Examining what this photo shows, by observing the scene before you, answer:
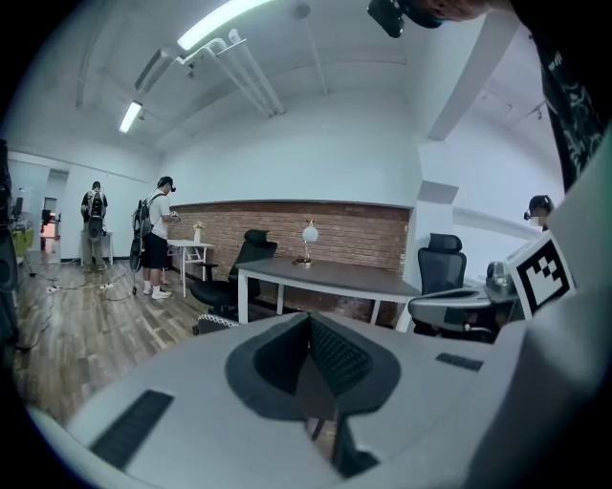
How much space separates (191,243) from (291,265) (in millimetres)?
1719

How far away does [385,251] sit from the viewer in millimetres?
1409

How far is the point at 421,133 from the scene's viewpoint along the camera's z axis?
98.2 cm

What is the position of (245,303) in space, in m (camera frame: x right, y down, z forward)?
(-0.463, 0.450, 0.986)

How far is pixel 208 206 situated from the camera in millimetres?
2121

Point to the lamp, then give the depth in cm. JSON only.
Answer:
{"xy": [309, 233], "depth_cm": 118.0}

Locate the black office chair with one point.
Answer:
(235, 271)

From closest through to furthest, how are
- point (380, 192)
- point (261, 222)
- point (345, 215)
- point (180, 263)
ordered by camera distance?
1. point (380, 192)
2. point (345, 215)
3. point (261, 222)
4. point (180, 263)

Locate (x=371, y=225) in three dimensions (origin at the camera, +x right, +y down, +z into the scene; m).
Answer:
(0.690, -0.190, 1.451)

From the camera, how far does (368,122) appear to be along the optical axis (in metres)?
1.317

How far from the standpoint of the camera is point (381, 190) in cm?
130.6

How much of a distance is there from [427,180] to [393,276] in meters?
0.906

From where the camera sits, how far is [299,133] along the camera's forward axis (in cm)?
154.9

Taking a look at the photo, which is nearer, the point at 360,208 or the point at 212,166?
the point at 360,208

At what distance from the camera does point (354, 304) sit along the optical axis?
4.852ft

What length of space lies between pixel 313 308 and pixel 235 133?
2858 millimetres

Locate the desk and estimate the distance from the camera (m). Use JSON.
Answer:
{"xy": [329, 278], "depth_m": 0.867}

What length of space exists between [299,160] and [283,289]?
155.5cm

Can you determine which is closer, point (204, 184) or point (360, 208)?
point (360, 208)

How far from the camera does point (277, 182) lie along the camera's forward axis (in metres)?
1.618
